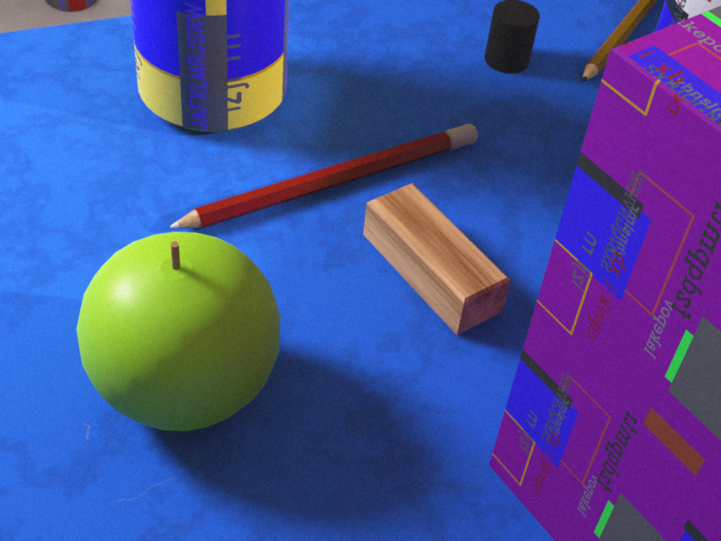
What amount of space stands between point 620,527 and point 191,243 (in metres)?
0.157

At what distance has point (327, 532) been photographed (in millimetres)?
349

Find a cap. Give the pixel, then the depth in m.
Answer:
(511,36), 0.508 m

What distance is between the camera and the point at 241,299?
34.0 cm

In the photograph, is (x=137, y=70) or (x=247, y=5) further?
(x=137, y=70)

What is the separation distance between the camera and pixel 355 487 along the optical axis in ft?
1.184

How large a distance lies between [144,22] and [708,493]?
28.7cm

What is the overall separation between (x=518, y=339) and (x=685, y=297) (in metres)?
0.155

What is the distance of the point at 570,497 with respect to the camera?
0.334 metres

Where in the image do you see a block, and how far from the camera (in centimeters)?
(436, 258), 40.8 centimeters

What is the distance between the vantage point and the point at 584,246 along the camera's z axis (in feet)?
0.923

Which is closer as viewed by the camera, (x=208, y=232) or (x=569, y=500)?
(x=569, y=500)

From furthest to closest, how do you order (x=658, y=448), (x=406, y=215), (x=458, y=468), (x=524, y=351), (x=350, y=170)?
(x=350, y=170) > (x=406, y=215) > (x=458, y=468) > (x=524, y=351) > (x=658, y=448)

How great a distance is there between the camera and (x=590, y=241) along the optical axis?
0.279 m

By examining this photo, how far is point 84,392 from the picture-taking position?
37.8 centimetres

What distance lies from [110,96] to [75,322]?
13.2 centimetres

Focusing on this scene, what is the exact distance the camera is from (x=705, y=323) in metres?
0.255

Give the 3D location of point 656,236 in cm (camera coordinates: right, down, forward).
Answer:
(7.0, -0.8, 25.7)

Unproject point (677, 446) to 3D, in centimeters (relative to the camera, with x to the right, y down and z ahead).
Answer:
(8.1, 4.5, 28.1)
